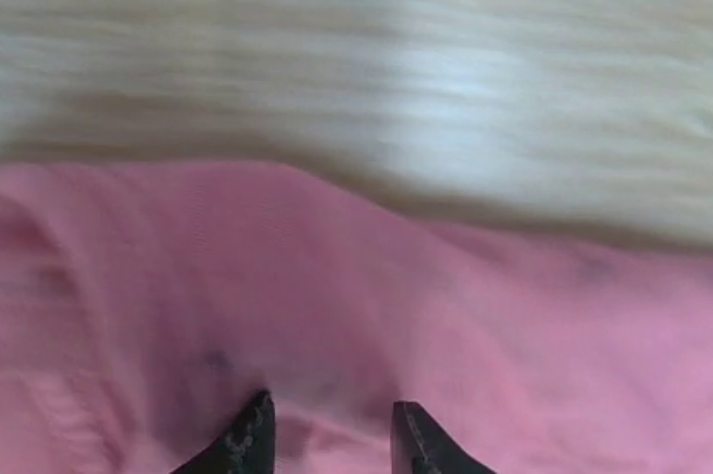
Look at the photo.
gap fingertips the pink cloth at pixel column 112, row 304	52 mm
